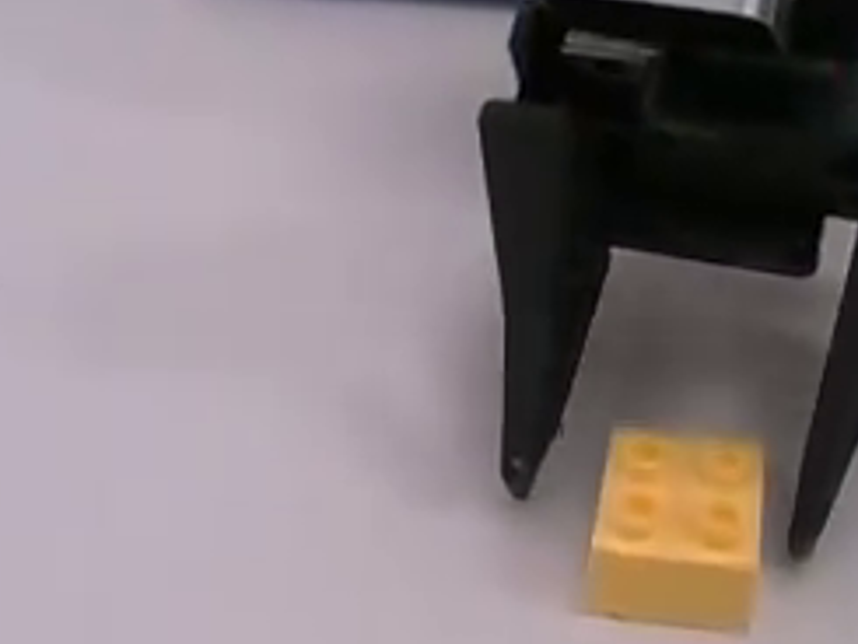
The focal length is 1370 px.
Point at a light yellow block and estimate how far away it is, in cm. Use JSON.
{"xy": [681, 498], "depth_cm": 26.9}
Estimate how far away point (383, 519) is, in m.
0.290
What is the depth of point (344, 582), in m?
0.276
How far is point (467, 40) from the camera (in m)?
0.466
